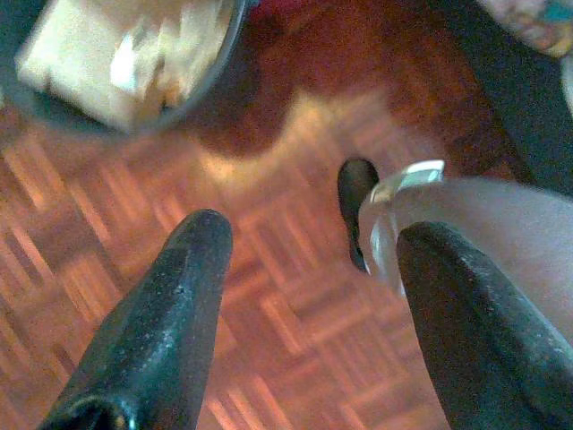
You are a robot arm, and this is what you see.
Prompt: is the dark round bin at (115, 62) behind the parquet floor at (269, 304) depth-wise
Yes or no?
Response: No.

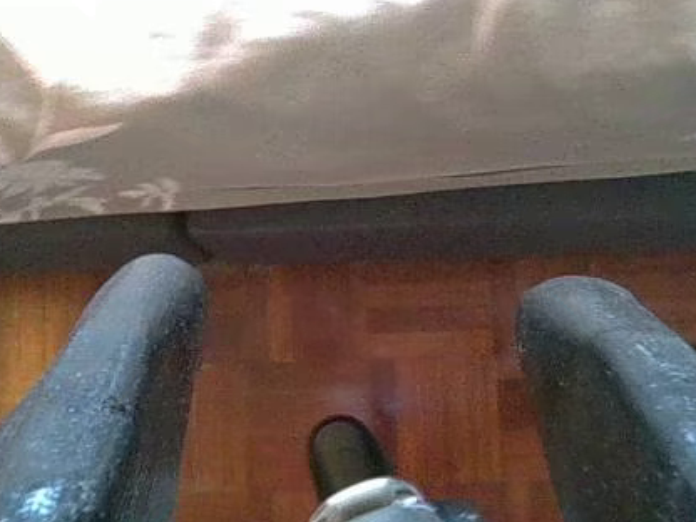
Prompt: is the surface at (127, 151) behind the wooden floor at (275, 350) depth-wise
Yes or no?
Response: No.

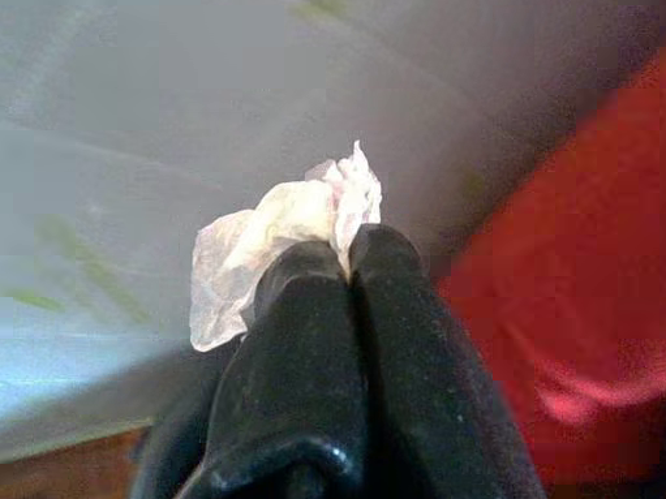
Prompt: is the surface at (548, 317) behind the crumpled white tissue at (275, 236) depth-wise
Yes or no?
Response: Yes.

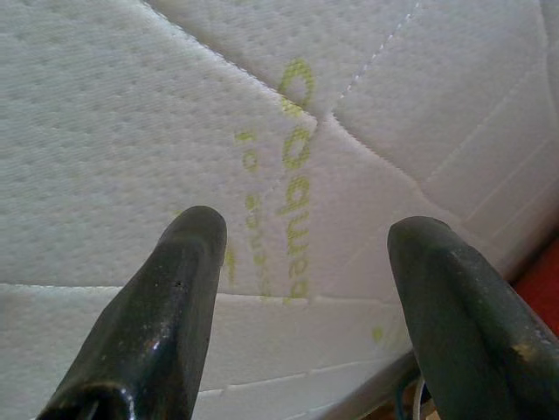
Prompt: is the surface at (14, 154) behind the surface at (64, 260) depth-wise
Yes or no?
Response: No.

